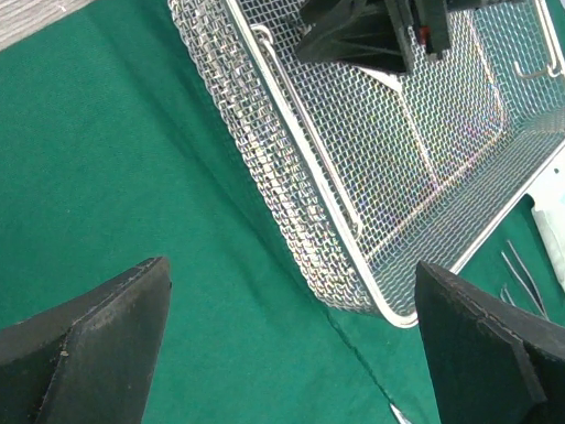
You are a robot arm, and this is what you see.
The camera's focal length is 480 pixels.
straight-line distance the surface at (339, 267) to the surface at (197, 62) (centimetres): 14.4
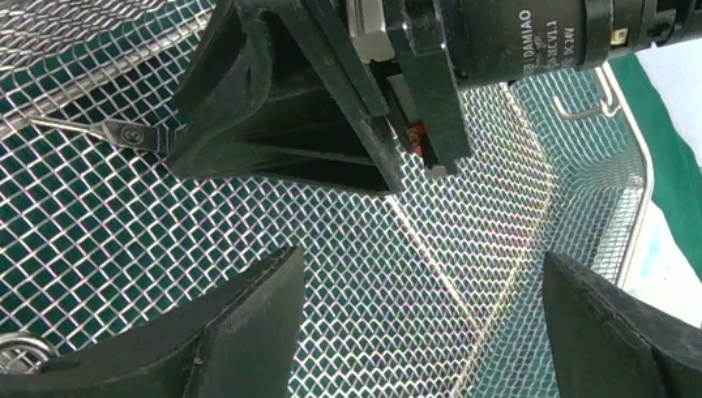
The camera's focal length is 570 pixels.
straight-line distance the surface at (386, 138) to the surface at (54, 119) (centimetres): 10.9
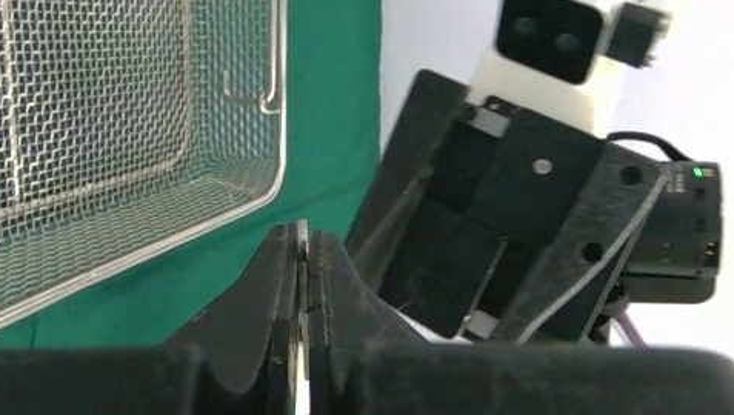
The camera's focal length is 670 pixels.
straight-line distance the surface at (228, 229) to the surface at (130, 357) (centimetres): 49.4
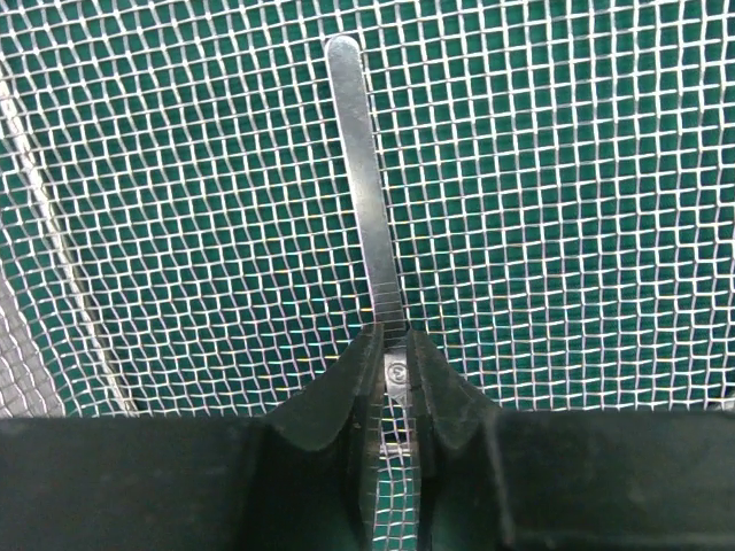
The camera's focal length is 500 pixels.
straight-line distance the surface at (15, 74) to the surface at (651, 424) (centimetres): 18.1
